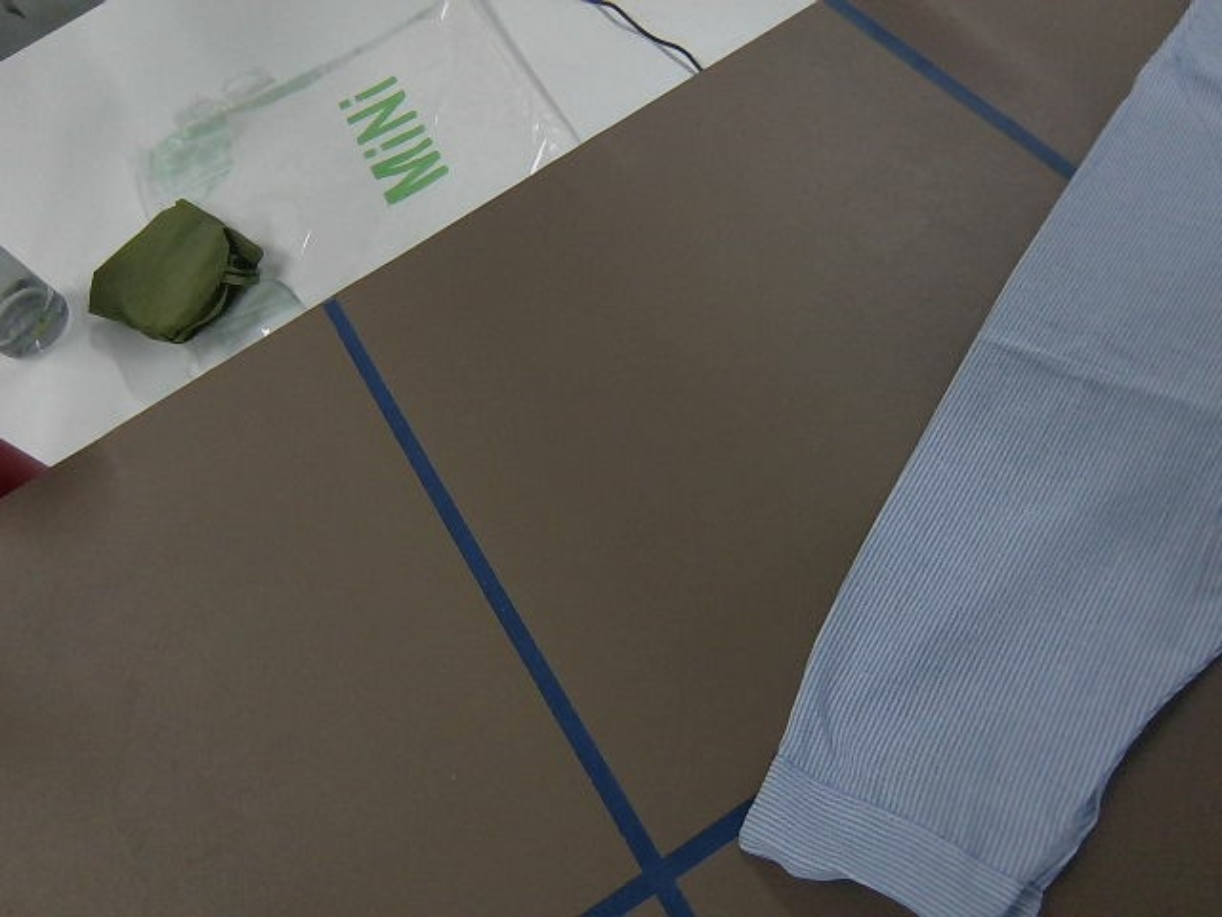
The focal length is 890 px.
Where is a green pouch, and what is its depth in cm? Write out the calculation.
Pixel: (172, 268)
Edges: (126, 326), (226, 226)
Apparent size = √((226 − 126)² + (326 − 226)²) = 141 px
True size ≈ 11.2 cm
Depth = focal length × true size / apparent size = 890 × 11.2 / 141 = 70.7 cm
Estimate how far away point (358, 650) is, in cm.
46.0
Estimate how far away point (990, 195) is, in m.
0.511
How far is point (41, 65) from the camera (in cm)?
95.9
